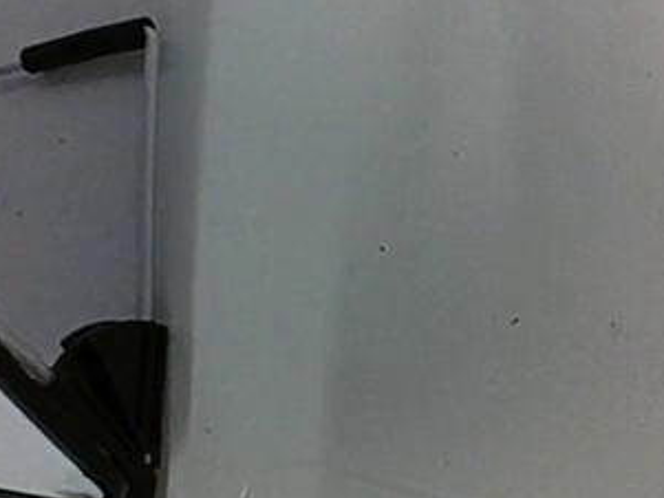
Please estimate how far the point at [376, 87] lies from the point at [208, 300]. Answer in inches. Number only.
3.2
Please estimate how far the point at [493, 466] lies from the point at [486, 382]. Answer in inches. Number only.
0.9
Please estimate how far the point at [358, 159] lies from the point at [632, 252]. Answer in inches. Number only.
3.2
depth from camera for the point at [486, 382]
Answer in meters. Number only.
0.196
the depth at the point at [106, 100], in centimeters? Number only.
25.0
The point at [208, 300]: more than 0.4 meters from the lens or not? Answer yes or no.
No.
